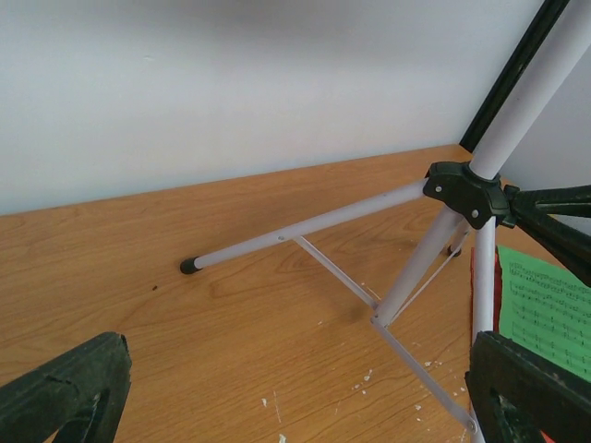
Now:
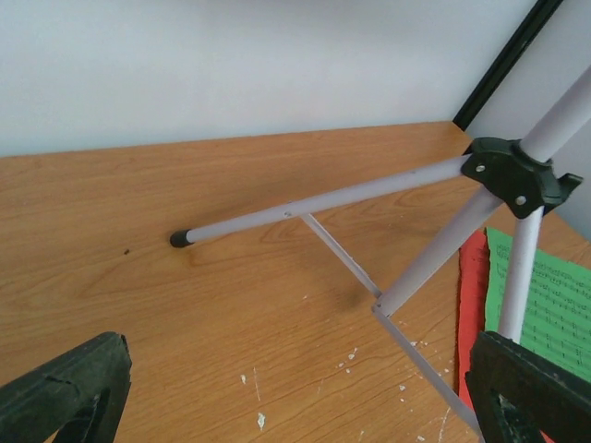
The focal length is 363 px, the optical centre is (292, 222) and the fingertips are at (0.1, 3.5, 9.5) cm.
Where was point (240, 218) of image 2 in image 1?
[242, 244]
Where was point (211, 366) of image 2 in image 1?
[234, 391]
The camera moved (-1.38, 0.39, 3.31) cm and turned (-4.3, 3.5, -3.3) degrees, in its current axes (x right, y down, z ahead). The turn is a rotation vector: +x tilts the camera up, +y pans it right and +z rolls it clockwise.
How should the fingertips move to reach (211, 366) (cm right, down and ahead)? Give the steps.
In image 1: (234, 391)
Lens distortion: small
With the camera's turn undone = (234, 391) rotated by (4.3, -3.5, 3.3) degrees = (204, 357)
Disparity in y = 357 - 366 = -9 px, too small to triangulate
Estimated depth ≈ 33.0 cm
Right of the camera = (x - centre x) * depth / focal length = (211 - 292) * 33.0 / 363 = -7.4 cm
Down from the camera = (y - centre y) * depth / focal length = (366 - 222) * 33.0 / 363 = 13.1 cm
From the fingertips = (right, down, depth) - fingertips = (-7.4, 13.1, 33.0) - (0.1, 3.5, 9.5) = (-7.5, 9.6, 23.5) cm
If I closed now, would that point be between the fingertips? no
